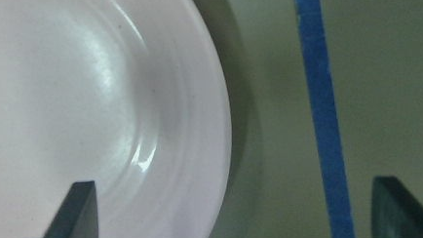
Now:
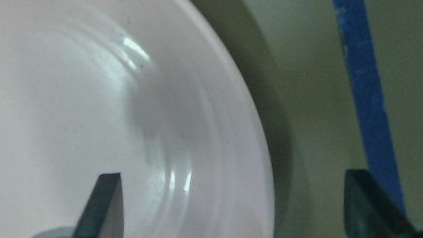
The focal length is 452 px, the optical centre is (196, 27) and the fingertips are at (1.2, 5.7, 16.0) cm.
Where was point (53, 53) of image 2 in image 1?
[39, 11]
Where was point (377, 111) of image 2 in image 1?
[323, 73]
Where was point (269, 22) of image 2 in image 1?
out of view
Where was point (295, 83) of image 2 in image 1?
[255, 48]
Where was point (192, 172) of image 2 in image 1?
[159, 132]
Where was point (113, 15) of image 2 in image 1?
out of view
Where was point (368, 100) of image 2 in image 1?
[316, 63]
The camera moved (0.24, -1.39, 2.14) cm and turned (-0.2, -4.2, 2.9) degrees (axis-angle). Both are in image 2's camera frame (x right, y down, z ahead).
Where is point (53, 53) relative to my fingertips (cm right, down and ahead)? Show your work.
Match in image 1: (39, 11)
Lens distortion: small
With the camera's turn undone = (39, 11) rotated by (0.2, 4.2, -2.9) degrees = (75, 17)
Shift in y = 17 - 53 = -36 px
Pixels from centre = 17 - 27 = -10 px
Depth = (focal length × move down - pixels from centre × move ahead) / shift = (452 × (-1.39) - (-10) × 2.14) / (-36) = (-628.28 - (-21.4)) / (-36) = -606.88 / (-36) = 16.9 cm
Right of the camera = (x - centre x) × depth / focal length = (53 - 196) × 16.9 / 452 = -5.3 cm
Down from the camera = (y - centre y) × depth / focal length = (53 - 27) × 16.9 / 452 = 1.0 cm
From the fingertips = (right, down, depth) - fingertips = (-5.3, 1.0, 16.9) - (1.2, 5.7, 16.0) = (-6.5, -4.7, 0.9) cm
Would the fingertips close on that exact spot? no
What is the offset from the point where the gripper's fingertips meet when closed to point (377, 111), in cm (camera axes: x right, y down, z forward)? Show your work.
Match in image 1: (323, 73)
Lens distortion: small
With the camera's turn undone = (323, 73) rotated by (0.2, 4.2, -2.9) degrees = (362, 65)
Shift in y = 65 - 111 = -46 px
Pixels from centre = 65 - 27 = 38 px
Depth = (focal length × move down - pixels from centre × move ahead) / shift = (452 × (-1.39) - 38 × 2.14) / (-46) = (-628.28 - 81.32) / (-46) = -709.6 / (-46) = 15.4 cm
Right of the camera = (x - centre x) × depth / focal length = (377 - 196) × 15.4 / 452 = 6.2 cm
Down from the camera = (y - centre y) × depth / focal length = (111 - 27) × 15.4 / 452 = 2.9 cm
From the fingertips = (right, down, depth) - fingertips = (6.2, 2.9, 15.4) - (1.2, 5.7, 16.0) = (5.0, -2.8, -0.6) cm
Would the fingertips close on that exact spot? no
